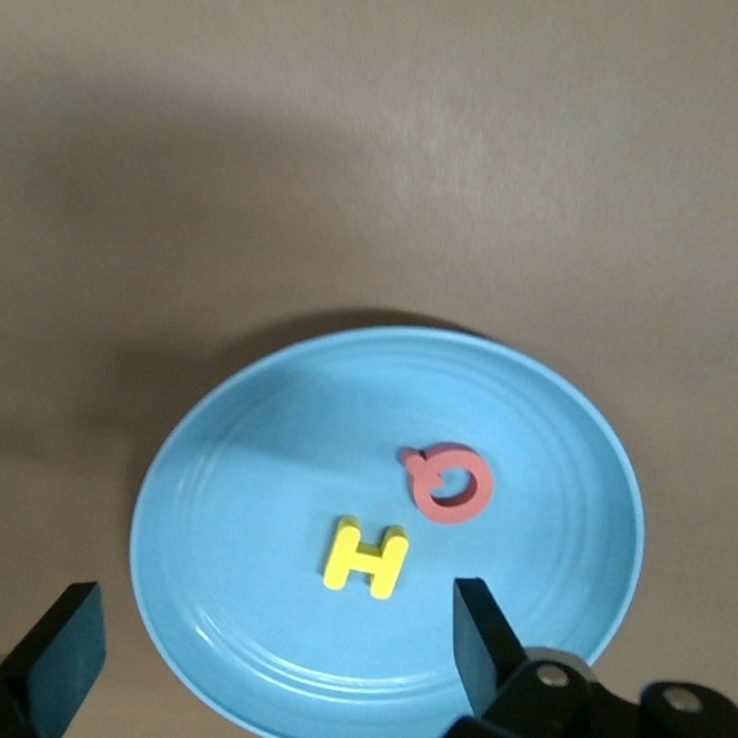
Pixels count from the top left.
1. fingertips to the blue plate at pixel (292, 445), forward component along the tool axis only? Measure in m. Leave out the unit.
0.07
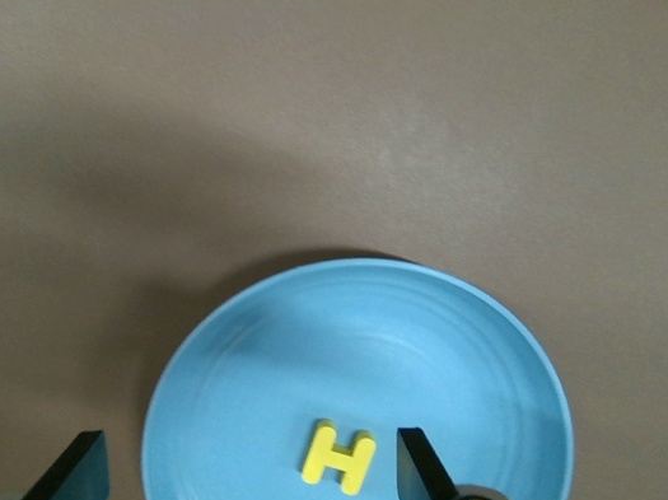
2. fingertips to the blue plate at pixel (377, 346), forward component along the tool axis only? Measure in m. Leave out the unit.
0.07
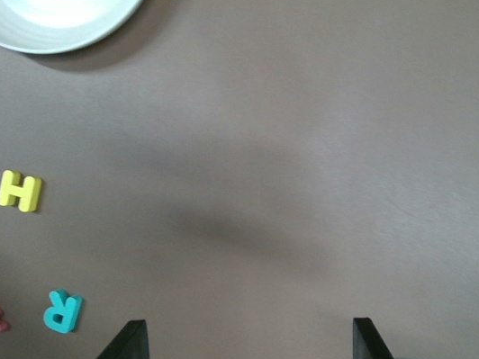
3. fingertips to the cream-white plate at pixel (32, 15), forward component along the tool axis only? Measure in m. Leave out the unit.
0.16
